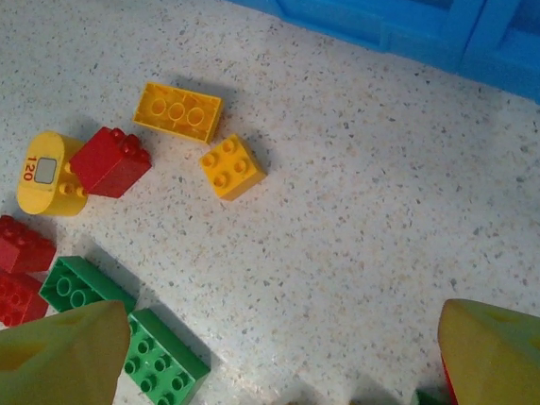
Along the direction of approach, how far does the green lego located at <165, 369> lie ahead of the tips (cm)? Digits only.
8.3
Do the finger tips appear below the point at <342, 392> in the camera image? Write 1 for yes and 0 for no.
0
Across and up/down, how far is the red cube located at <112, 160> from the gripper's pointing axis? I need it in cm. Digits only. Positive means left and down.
(+11.4, +2.6)
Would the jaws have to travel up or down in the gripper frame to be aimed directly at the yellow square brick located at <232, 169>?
down
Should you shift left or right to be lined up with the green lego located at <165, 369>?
left
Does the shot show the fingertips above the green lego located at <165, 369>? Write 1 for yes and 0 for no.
1
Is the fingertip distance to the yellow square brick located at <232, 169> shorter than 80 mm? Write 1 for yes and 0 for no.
0
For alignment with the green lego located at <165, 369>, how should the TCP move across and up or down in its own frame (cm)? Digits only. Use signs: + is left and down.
(+7.0, +13.1)
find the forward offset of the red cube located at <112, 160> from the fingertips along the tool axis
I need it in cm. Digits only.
16.4
